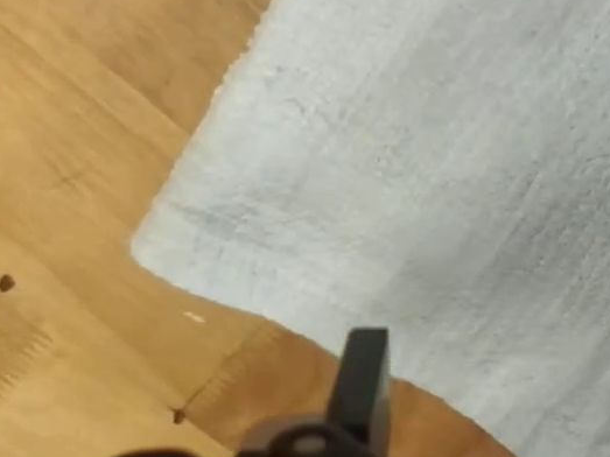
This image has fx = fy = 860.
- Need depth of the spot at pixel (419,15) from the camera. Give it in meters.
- approx. 0.221 m
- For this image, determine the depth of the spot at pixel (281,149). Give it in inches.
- approx. 9.0 in
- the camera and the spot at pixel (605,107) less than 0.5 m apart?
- yes
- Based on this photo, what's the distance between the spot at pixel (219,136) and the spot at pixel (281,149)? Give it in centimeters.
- approx. 1.6 cm
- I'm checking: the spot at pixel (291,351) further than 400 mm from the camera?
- no
